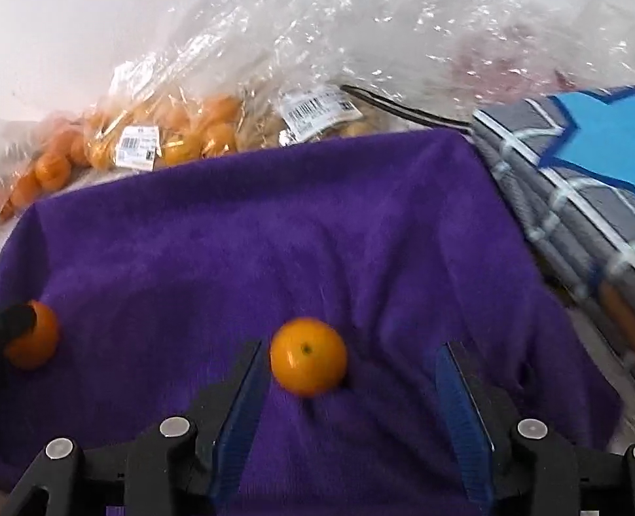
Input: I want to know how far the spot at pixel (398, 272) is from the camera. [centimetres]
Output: 19.5 centimeters.
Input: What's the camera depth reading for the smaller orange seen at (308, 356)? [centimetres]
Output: 14.9 centimeters.
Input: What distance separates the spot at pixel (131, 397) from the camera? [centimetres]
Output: 17.9 centimeters.
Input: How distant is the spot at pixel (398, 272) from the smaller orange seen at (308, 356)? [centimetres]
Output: 7.0 centimeters.
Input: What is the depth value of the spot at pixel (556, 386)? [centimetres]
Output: 12.0 centimeters.
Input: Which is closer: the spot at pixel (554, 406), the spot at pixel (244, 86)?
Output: The spot at pixel (554, 406).
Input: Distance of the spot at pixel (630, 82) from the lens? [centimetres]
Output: 24.6 centimeters.
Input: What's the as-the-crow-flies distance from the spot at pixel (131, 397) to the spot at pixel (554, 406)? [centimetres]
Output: 18.8 centimeters.
